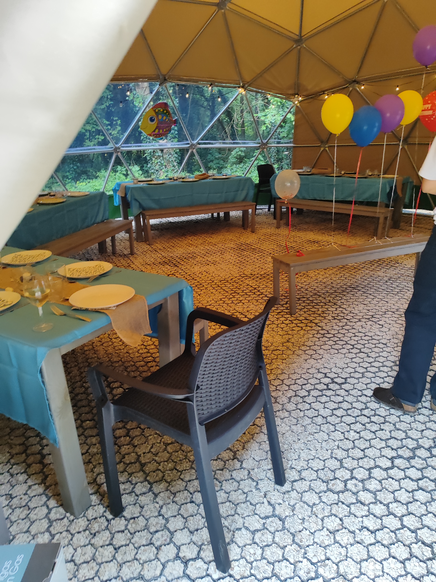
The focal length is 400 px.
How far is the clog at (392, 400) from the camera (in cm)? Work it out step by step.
Opposite edges: (374, 389), (415, 411)
Physical size ≈ 26.7 cm
Size in the image = √((415 − 374)² + (411 − 389)²) = 47 px
Distance = focal length × physical size ÷ size in the image = 400 × 26.7 ÷ 47 = 227.2 cm
